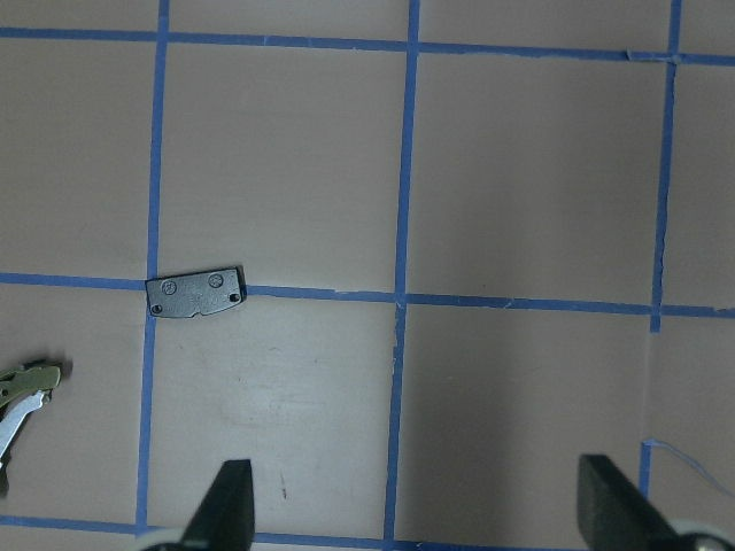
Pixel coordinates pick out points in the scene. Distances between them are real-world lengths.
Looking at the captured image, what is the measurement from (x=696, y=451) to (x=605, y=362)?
0.123 m

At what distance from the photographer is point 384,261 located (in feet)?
1.671

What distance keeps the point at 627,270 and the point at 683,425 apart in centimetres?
15.8

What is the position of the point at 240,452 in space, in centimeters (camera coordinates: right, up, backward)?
(-12.6, -17.0, -51.6)

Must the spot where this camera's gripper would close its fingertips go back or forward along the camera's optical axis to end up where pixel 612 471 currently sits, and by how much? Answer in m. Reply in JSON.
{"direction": "back", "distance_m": 0.028}

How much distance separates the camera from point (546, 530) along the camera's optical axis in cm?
51.2

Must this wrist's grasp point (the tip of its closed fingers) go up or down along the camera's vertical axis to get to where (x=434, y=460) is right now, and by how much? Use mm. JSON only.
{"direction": "down", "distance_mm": 119}

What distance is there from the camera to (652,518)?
0.112 m

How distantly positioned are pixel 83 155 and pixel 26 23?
0.457 ft

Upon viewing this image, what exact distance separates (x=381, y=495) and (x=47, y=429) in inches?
13.07

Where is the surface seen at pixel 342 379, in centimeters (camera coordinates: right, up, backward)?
(-2.7, -9.8, -51.2)

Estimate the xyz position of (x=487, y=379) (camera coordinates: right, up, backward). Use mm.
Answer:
(112, -97, -510)

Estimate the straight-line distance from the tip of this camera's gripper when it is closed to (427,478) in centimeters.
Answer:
38.0

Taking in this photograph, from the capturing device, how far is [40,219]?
0.515m

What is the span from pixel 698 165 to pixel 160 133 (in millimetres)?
513

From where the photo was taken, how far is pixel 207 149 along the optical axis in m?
0.511

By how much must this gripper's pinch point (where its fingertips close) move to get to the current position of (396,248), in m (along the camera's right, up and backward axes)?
(0.013, 0.085, -0.349)

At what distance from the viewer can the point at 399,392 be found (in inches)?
20.14

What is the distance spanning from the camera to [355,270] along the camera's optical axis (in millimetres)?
510

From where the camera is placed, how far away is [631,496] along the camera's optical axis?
121 mm

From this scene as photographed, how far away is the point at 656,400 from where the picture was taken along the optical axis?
1.664 feet

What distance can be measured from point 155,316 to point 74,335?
8.5 centimetres
